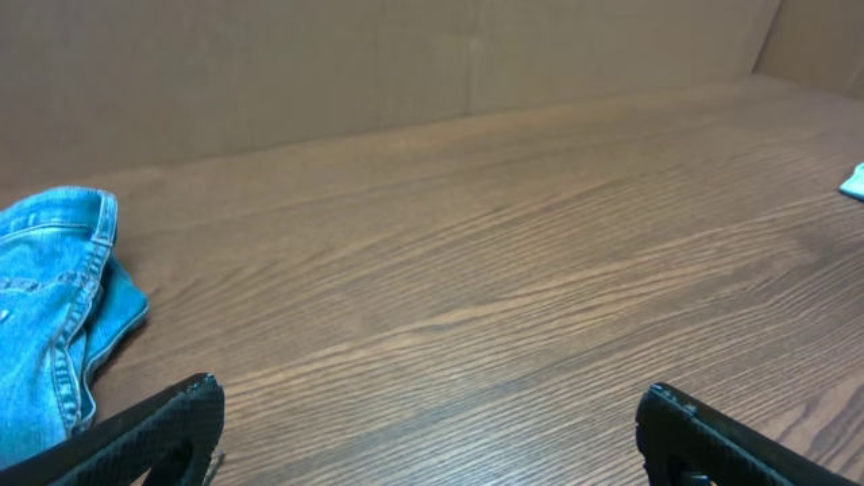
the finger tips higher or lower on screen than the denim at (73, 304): lower
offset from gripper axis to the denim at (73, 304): left by 23.3cm and down by 8.6cm
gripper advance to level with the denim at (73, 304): 16.3cm
